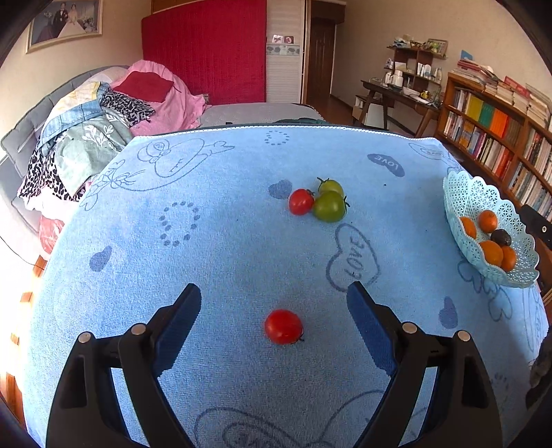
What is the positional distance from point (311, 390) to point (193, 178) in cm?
27.5

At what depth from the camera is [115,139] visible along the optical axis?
25.19 inches

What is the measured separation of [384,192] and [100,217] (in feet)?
1.304

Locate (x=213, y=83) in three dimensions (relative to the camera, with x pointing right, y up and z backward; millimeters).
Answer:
(-804, 1930, -2285)

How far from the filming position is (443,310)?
15.3cm

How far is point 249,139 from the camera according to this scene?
14.25 inches

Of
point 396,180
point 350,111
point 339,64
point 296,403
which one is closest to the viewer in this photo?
point 296,403

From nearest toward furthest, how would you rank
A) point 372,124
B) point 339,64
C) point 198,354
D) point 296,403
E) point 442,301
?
1. point 296,403
2. point 198,354
3. point 442,301
4. point 372,124
5. point 339,64

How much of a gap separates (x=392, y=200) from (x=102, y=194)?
430mm

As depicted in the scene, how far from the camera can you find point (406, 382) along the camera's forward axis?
0.041 metres

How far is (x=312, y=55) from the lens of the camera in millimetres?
3747

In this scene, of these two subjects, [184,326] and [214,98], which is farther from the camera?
[214,98]

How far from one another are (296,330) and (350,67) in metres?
4.630

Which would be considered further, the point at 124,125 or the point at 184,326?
the point at 124,125

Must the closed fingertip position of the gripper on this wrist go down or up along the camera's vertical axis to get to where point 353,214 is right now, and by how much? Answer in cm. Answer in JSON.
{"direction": "up", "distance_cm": 5.0}

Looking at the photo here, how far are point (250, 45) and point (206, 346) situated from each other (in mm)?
3068

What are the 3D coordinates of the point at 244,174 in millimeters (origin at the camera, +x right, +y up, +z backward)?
(-40, 72, -280)

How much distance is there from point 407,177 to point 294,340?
31.7cm

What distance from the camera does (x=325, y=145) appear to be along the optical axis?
36.1 cm

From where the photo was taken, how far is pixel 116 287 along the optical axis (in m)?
0.158

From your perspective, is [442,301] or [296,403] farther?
[442,301]

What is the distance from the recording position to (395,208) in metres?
0.250

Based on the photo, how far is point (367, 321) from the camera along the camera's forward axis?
0.268 ft

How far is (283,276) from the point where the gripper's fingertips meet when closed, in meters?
0.054

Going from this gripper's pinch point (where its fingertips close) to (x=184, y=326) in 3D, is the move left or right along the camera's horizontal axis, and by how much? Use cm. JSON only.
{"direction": "left", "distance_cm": 4.2}

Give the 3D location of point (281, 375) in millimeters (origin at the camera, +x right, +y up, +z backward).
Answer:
(6, -106, -126)

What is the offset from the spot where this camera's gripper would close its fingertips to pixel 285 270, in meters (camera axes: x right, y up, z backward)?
(0.011, -0.004, -0.057)
